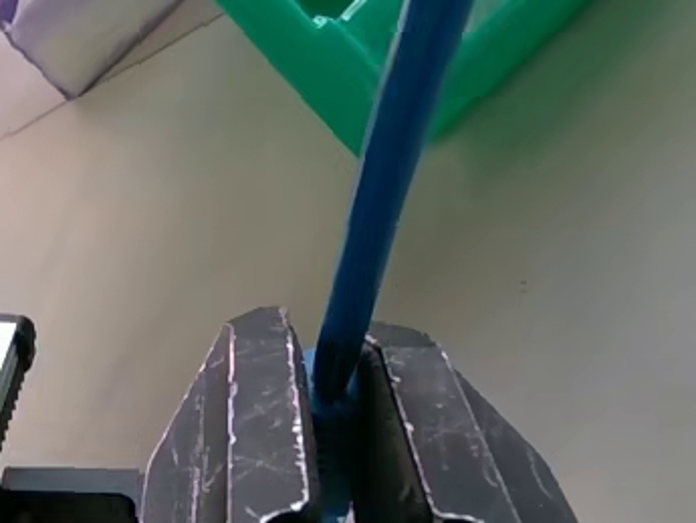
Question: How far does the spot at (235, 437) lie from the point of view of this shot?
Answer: About 6.9 centimeters.

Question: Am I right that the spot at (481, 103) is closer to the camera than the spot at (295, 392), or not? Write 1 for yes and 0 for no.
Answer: 0

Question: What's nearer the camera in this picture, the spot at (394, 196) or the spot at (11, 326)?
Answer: The spot at (394, 196).

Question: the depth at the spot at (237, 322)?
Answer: About 9.0 centimeters.

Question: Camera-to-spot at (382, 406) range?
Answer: About 7.7 centimeters.

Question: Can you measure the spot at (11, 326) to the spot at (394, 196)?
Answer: About 9.3 centimeters.

